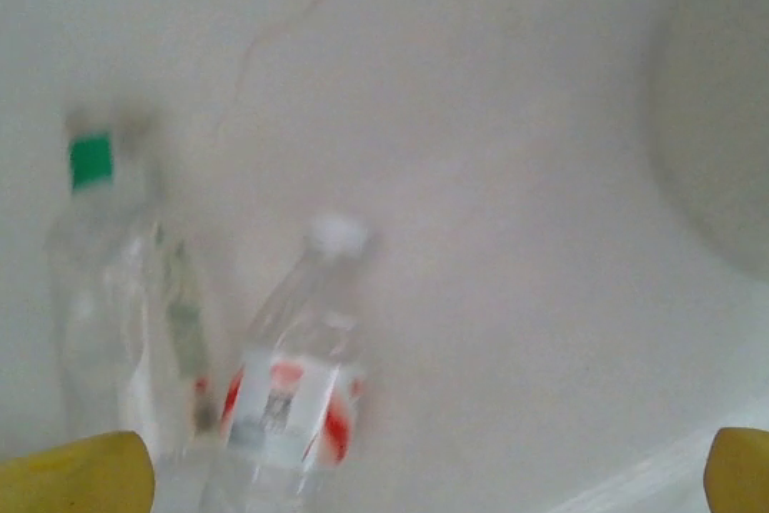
(1) In the direction the gripper is pointing, how far off is the green-capped bottle at pixel <117, 322> in inches? Return JSON.
Solution: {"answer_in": 6.4}
(2) In a straight line, how far is the white-capped bottle at pixel <298, 393> from the fingertips in inches? Return JSON.
Solution: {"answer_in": 7.0}
(3) With respect to the gripper, is the green-capped bottle at pixel <117, 322> located on the left or on the right? Return JSON.
Solution: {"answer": "left"}
